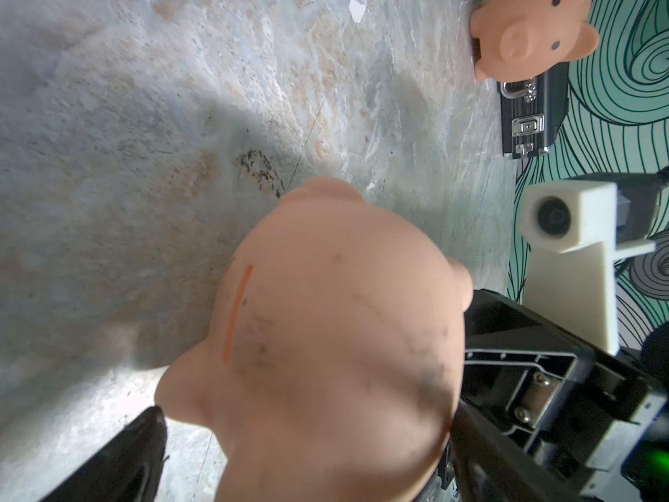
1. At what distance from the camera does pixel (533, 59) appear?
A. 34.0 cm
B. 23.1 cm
A
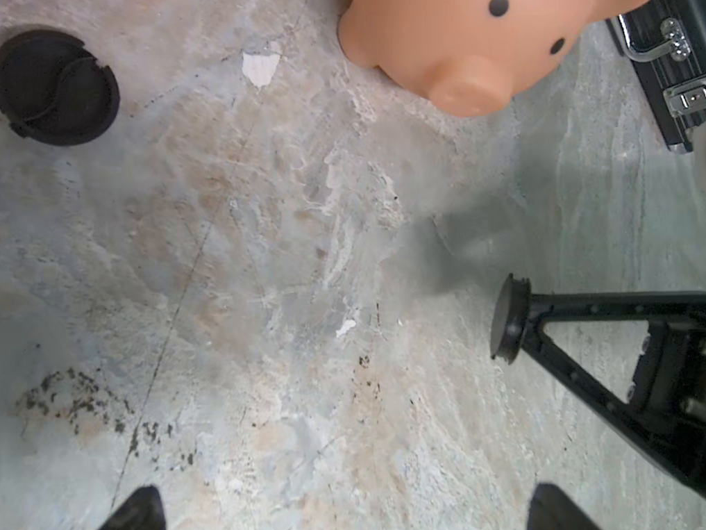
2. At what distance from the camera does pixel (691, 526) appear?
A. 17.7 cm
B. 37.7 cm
B
